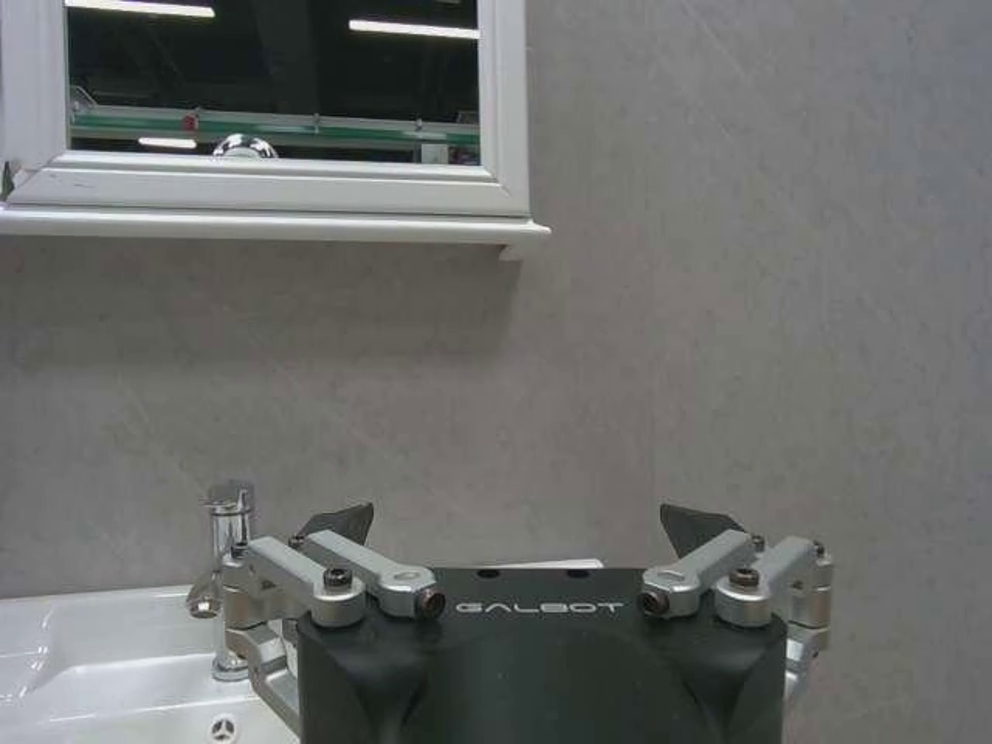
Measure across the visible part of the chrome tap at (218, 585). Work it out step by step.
True size ≈ 19.7 cm
Endpoints: (215, 676), (223, 482)
Apparent size = √((223 − 215)² + (676 − 482)²) = 194 px
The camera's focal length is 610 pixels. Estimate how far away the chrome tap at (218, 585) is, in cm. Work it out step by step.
Distance = focal length × true size ÷ apparent size = 610 × 19.7 ÷ 194 = 61.9 cm
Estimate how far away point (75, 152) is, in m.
0.549
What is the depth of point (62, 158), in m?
0.542
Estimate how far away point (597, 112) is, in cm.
74.2
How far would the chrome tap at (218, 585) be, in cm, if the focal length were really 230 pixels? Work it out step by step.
Distance = focal length × true size ÷ apparent size = 230 × 19.7 ÷ 194 = 23.4 cm
